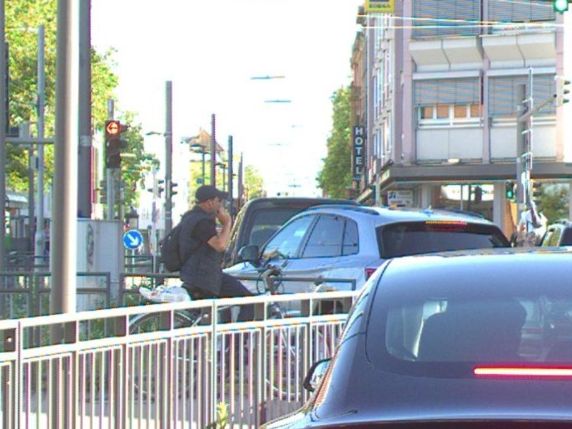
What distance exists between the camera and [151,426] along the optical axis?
13.2m

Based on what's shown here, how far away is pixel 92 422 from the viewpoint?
12.5 m

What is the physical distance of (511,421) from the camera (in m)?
6.88

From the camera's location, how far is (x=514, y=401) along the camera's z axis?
271 inches
